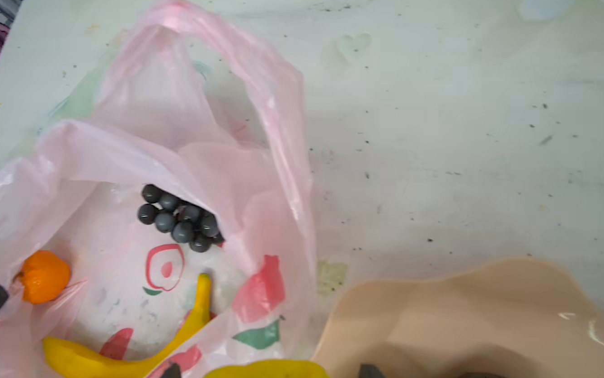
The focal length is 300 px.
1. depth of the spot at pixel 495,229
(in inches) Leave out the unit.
9.7
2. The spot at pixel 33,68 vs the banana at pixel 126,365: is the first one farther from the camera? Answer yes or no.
yes
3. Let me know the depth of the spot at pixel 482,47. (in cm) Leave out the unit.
29.4
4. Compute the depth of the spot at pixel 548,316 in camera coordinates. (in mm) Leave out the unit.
187
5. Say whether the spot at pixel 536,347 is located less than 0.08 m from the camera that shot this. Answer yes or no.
no
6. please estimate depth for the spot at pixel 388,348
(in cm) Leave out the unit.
21.7
